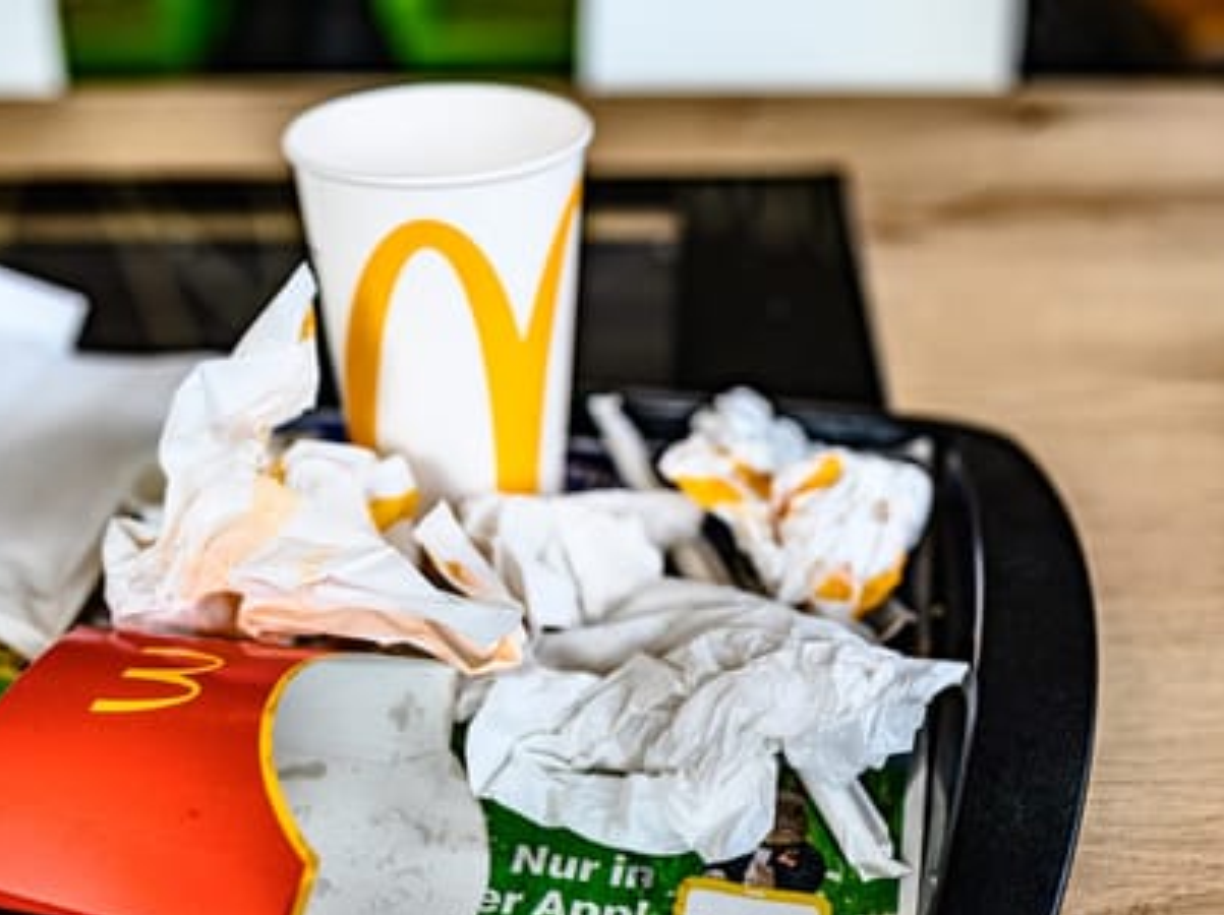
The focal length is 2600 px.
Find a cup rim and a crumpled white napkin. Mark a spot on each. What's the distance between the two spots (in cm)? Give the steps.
Cup rim: pixel (438, 178), depth ≈ 71.6 cm
Crumpled white napkin: pixel (700, 721), depth ≈ 70.4 cm
Gap across the image ≈ 16.5 cm
Depth gap = 71.6 − 70.4 = 1.2 cm
Total distance = √(gap across the image² + depth gap²) = √(16.5² + 1.2²) = 16.5 cm
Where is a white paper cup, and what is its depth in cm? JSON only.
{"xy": [450, 272], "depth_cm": 73.7}
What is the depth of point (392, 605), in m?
0.707
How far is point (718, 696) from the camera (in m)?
0.707
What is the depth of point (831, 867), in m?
0.691
